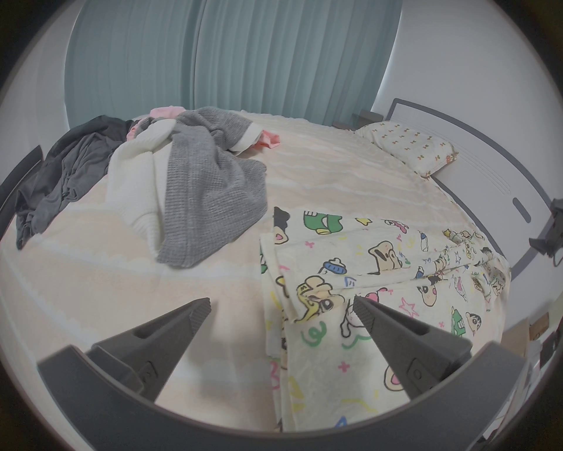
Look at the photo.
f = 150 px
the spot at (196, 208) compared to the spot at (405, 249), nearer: The spot at (196, 208).
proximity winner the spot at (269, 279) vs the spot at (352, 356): The spot at (352, 356).
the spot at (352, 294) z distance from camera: 4.1 inches.
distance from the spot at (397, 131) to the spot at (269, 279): 51.4 inches.
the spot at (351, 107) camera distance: 48.8 inches.
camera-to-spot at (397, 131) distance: 31.8 inches.
